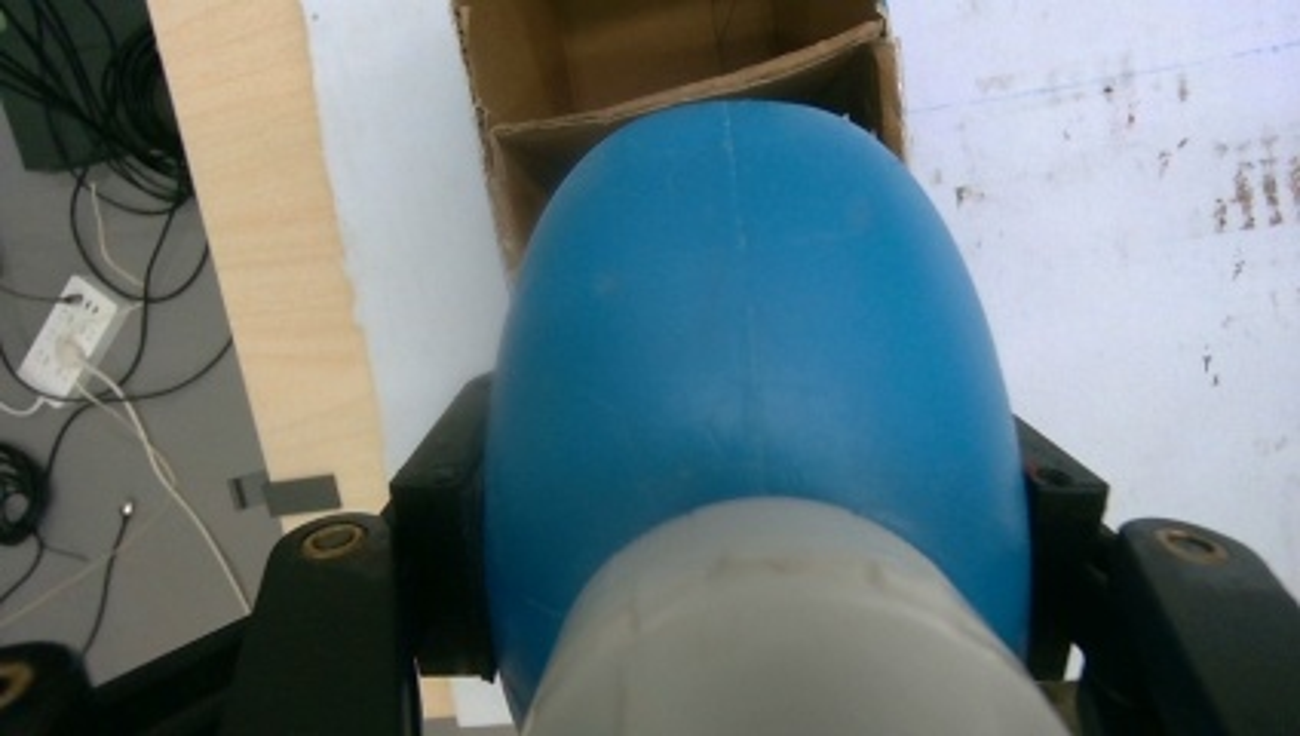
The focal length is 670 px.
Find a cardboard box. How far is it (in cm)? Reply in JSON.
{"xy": [581, 65], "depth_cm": 31.2}
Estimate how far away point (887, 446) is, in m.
0.069
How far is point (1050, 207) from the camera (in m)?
0.312
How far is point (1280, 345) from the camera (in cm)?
31.7
